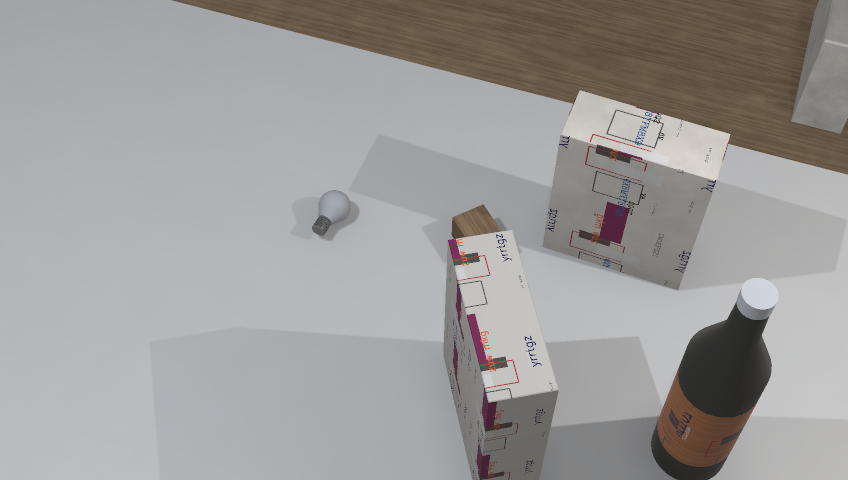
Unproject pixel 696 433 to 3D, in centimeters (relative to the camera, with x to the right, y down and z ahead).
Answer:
(25.3, 17.9, 108.7)

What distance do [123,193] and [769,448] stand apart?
0.773m

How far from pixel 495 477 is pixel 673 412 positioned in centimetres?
17.9

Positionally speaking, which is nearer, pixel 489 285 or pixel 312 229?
pixel 489 285

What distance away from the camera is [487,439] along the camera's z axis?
1.041 meters

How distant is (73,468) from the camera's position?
3.868 feet

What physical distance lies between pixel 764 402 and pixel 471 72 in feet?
5.162

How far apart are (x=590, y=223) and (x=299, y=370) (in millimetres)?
349

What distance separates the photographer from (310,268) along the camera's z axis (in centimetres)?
131.4

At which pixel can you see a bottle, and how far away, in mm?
(716,388), 1018 mm

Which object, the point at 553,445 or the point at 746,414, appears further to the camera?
the point at 553,445

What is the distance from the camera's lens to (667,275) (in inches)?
50.58

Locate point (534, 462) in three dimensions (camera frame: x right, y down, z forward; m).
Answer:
(0.104, 0.210, 1.107)

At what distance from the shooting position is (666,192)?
117.4 centimetres

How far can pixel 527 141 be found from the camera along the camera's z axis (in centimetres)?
141.8

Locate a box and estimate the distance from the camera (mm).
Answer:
(631, 188), 1190 mm

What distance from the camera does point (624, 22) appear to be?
2.767 meters

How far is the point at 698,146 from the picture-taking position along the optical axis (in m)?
1.156

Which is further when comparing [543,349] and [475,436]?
[475,436]
